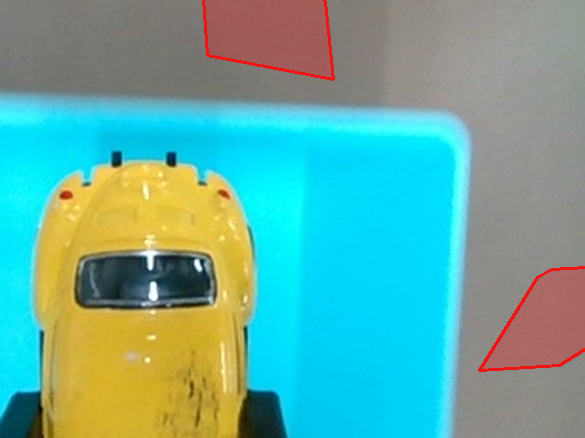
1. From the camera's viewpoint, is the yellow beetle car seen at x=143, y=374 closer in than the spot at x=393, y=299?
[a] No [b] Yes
[b]
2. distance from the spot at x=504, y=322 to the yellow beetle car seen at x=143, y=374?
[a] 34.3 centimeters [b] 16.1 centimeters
[a]
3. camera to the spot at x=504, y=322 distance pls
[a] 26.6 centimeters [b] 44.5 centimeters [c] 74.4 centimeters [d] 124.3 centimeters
[b]
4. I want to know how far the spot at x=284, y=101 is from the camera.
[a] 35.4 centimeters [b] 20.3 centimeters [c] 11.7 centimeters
[a]
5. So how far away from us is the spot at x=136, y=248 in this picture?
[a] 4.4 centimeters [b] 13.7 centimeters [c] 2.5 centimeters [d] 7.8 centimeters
[b]
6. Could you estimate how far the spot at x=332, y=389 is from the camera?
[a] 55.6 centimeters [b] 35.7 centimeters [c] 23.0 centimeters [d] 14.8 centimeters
[b]
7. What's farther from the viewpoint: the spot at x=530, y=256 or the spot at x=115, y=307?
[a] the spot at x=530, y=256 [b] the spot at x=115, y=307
[a]
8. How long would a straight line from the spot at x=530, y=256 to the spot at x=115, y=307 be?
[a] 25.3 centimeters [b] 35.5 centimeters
[b]
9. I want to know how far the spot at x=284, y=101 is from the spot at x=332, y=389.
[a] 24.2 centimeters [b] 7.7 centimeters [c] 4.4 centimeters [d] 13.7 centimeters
[d]
